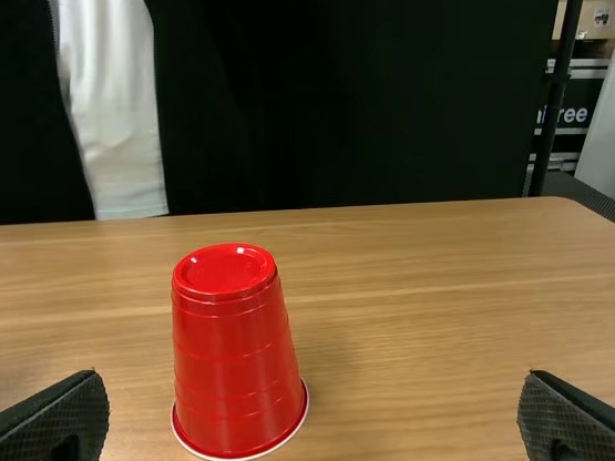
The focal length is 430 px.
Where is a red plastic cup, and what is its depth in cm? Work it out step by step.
Pixel: (241, 405)
Opposite edges: (239, 244), (239, 460)
Apparent span = 460 - 244 = 216 px
True span: about 13.7 cm
Distance = focal length * true span / apparent span = 430 * 13.7 / 216 = 27.3 cm
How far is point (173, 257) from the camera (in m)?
0.51
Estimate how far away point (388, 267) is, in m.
0.48
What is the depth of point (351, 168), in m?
0.84
